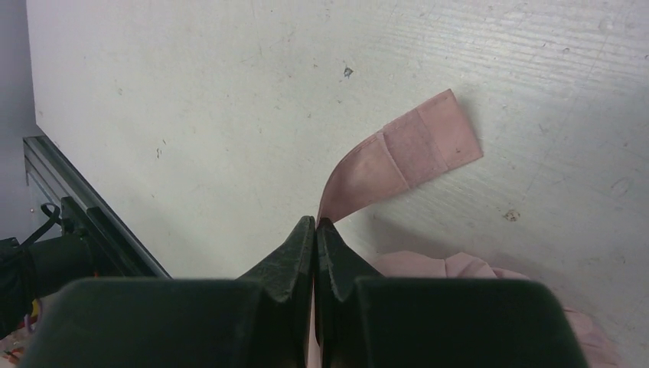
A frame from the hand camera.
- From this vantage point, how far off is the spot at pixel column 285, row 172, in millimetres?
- 196 mm
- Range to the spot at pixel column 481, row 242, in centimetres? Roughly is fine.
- 13 cm
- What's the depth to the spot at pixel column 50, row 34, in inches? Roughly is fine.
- 16 in
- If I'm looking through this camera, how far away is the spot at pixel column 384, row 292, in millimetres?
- 33 mm
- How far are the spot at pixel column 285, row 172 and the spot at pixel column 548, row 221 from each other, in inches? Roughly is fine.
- 5 in
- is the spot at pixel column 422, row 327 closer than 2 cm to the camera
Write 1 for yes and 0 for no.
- 0
